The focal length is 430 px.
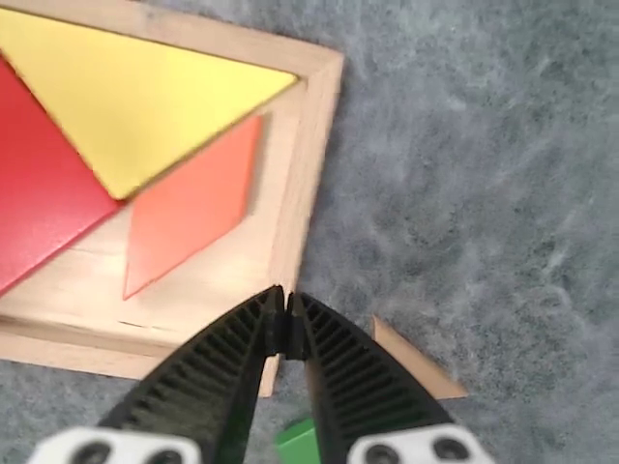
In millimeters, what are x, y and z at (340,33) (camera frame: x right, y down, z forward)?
(8, -66, 145)

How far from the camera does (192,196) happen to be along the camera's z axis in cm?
14.8

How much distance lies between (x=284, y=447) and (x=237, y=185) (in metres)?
0.10

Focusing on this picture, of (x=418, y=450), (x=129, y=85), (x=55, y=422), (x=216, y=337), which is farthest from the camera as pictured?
(x=55, y=422)

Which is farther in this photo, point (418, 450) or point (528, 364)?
point (528, 364)

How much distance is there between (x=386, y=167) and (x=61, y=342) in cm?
13.0

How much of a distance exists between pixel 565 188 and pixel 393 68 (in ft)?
0.26

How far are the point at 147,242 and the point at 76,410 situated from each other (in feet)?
0.24

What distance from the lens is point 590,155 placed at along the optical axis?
15.9cm

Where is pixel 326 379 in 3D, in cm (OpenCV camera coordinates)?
(0.2, 3.2, 9.5)

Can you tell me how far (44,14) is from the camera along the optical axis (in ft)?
0.45

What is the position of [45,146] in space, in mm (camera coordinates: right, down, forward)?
(-88, -28, 141)

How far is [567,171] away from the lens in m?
0.16

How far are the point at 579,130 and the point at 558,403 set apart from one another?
0.11 metres

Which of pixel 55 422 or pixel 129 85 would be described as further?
pixel 55 422

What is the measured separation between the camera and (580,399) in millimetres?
179

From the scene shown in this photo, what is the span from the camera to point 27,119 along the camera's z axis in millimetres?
139

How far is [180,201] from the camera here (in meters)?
0.15

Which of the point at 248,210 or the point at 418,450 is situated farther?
the point at 248,210

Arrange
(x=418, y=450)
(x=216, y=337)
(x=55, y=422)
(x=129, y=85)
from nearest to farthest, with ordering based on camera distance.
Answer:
(x=418, y=450) < (x=216, y=337) < (x=129, y=85) < (x=55, y=422)

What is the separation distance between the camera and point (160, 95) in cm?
14.2

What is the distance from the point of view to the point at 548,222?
16.3 centimetres

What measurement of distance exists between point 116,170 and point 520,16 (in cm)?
14.5
